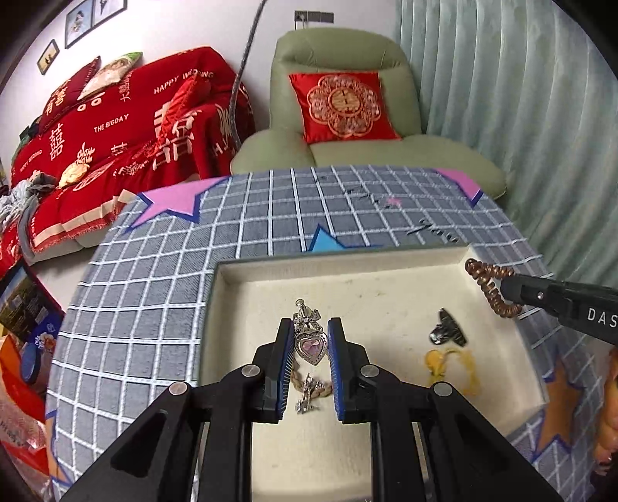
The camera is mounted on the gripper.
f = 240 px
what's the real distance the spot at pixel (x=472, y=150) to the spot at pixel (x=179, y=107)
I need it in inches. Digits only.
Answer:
47.7
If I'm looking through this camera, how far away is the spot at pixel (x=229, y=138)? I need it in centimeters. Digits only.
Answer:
74.2
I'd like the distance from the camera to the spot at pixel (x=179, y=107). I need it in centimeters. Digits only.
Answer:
70.1
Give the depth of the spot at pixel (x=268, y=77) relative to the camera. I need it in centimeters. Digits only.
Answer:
112.8
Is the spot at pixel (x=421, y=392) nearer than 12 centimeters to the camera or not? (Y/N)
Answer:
Y
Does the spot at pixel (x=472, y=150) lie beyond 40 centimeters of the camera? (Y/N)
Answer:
Y
